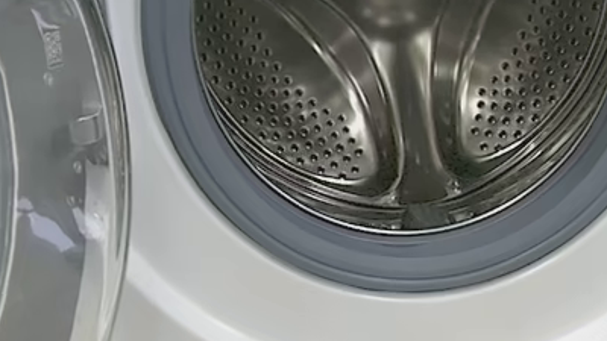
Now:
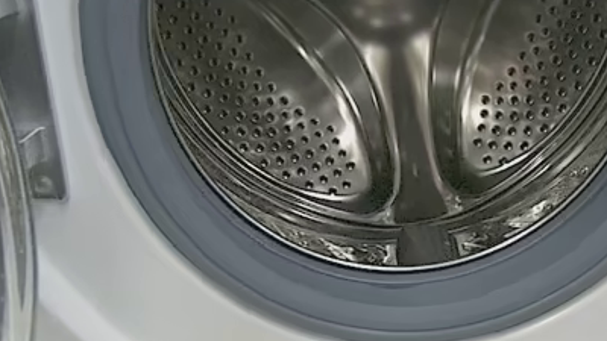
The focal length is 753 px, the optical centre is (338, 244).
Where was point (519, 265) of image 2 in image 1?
[506, 226]
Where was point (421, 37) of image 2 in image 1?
[423, 34]
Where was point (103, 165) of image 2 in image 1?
[161, 143]
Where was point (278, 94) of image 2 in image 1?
[294, 87]
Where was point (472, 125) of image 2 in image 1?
[470, 115]
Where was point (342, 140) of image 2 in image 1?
[351, 128]
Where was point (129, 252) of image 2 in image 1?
[175, 209]
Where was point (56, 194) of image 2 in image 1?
[116, 158]
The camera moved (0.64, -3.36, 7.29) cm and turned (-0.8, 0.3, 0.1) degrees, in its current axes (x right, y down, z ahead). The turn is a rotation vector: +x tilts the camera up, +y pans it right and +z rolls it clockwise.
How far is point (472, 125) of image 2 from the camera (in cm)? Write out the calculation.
Match in image 1: (470, 115)
Lens distortion: small
Corrected for the turn = (470, 115) rotated by (0.8, -0.3, -0.1) degrees = (466, 104)
Parallax in y = 104 - 125 = -21 px
Pixels from centre = 104 - 244 = -140 px
Depth = (focal length × move down - pixels from centre × move ahead) / parallax = (753 × (-3.36) - (-140) × 7.29) / (-21) = (-2530.08 - (-1020.6)) / (-21) = -1509.48 / (-21) = 71.9 cm
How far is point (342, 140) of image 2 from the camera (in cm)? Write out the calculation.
Match in image 1: (351, 128)
Lens distortion: small
Corrected for the turn = (351, 128) rotated by (0.8, -0.3, -0.1) degrees = (347, 117)
Parallax in y = 117 - 140 = -23 px
Pixels from centre = 117 - 244 = -127 px
Depth = (focal length × move down - pixels from centre × move ahead) / parallax = (753 × (-3.36) - (-127) × 7.29) / (-23) = (-2530.08 - (-925.83)) / (-23) = -1604.25 / (-23) = 69.8 cm
